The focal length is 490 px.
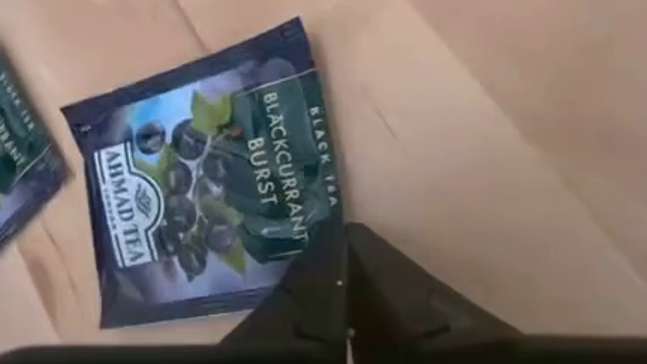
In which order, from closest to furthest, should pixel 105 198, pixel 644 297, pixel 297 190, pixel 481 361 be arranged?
pixel 481 361, pixel 644 297, pixel 297 190, pixel 105 198

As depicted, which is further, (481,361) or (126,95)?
(126,95)

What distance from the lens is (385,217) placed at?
0.113 meters

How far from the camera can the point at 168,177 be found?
0.419 feet

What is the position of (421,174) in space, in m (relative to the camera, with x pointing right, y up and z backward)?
(0.022, 0.002, -0.110)

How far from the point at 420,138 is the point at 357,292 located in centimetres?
4.1

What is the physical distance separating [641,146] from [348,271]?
6.2 centimetres

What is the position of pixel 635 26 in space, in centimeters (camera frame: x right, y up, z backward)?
(6.1, 3.0, -9.6)

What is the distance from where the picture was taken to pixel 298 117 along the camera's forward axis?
11.5 cm

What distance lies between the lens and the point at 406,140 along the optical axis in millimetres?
111

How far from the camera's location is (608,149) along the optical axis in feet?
0.319

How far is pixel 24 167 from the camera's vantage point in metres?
0.152

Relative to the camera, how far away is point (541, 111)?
10.1cm

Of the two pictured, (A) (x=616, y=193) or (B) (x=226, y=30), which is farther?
(B) (x=226, y=30)

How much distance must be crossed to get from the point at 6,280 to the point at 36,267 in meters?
0.015

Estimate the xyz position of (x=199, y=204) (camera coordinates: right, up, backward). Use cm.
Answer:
(-3.2, -0.6, -12.5)

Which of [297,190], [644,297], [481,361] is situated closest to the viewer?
[481,361]

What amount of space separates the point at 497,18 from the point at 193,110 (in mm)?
76

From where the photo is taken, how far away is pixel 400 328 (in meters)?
0.067

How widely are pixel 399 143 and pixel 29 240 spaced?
12.3 centimetres

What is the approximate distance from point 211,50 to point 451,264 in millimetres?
82

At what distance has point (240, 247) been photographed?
121 mm

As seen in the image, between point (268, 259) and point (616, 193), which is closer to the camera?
point (616, 193)
